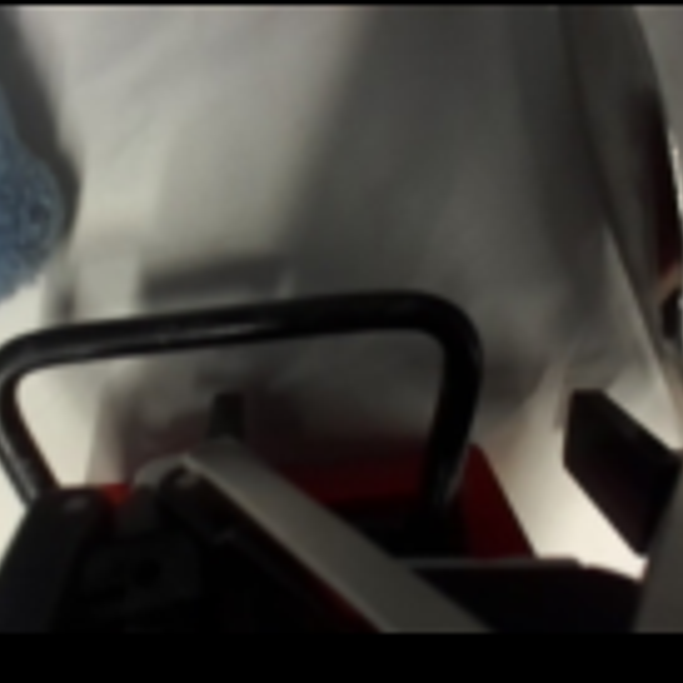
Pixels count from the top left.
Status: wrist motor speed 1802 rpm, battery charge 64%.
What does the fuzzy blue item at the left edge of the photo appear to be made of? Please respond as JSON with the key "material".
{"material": "fabric"}

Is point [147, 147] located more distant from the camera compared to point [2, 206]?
yes

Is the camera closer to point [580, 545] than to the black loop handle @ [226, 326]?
no

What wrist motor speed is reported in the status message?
1802 rpm

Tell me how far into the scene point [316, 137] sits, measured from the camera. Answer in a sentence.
Point [316, 137] has a depth from the camera of 12.9 cm.

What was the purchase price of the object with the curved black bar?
The purchase price cannot be determined from the photo.

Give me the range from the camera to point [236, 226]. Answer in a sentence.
The distance between the lens and point [236, 226] is 13.7 cm.

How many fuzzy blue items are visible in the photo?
One fuzzy blue item

